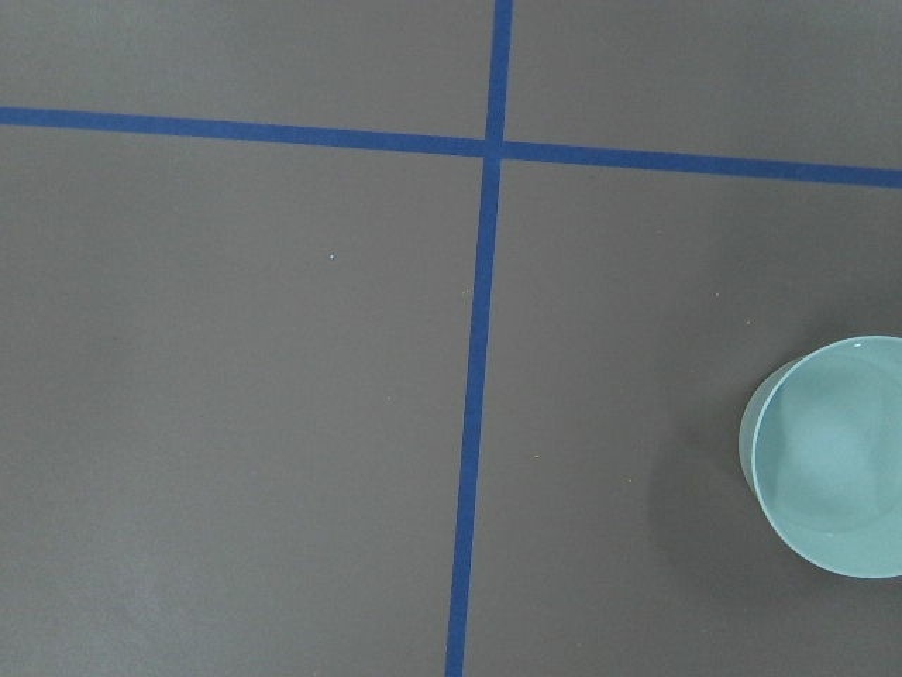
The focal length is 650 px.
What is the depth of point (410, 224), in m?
0.370
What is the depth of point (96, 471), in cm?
37.9
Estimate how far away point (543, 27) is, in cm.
36.5
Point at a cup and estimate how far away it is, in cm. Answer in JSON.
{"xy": [822, 422], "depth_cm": 36.2}
